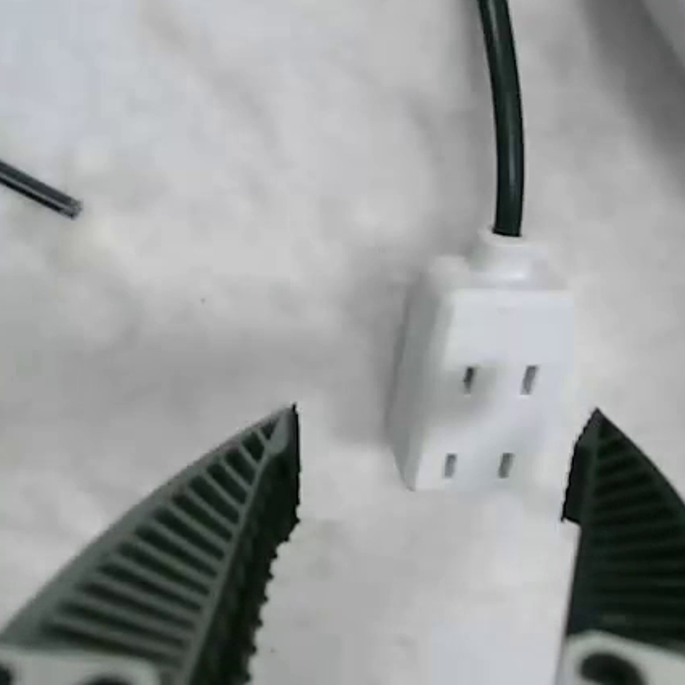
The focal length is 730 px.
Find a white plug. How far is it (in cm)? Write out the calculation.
Position in the image: (487, 345)
Edge pixels: (402, 351), (564, 381)
Apparent size = √((564 - 402)² + (381 - 351)²) = 165 px
Physical size ≈ 3.1 cm
Distance from the camera = focal length × physical size / apparent size = 730 × 3.1 / 165 = 13.7 cm
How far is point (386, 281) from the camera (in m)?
0.137
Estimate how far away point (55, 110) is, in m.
0.118
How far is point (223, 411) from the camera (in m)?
0.152
